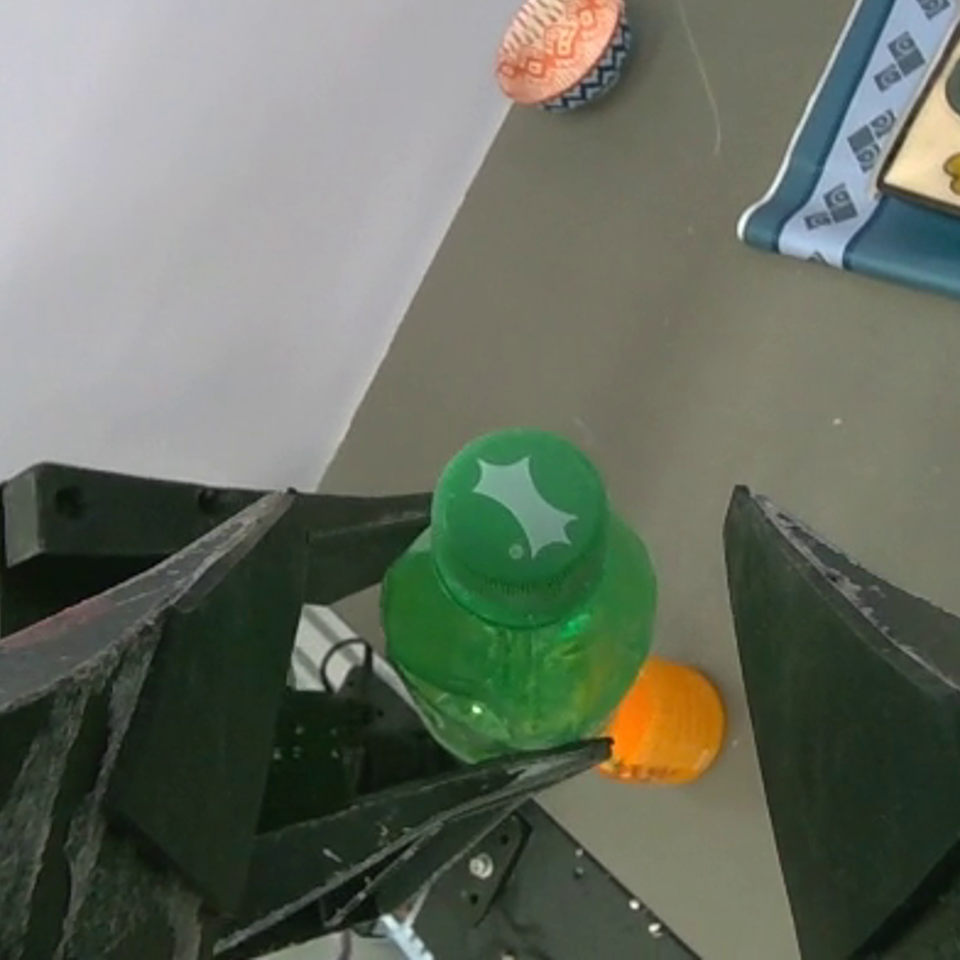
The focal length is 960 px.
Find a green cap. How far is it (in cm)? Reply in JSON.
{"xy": [522, 513], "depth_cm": 15.3}
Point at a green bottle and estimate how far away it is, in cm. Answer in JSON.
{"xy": [522, 598], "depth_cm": 15.9}
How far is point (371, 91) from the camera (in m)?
0.796
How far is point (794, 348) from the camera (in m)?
0.574
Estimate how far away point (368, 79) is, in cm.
79.3
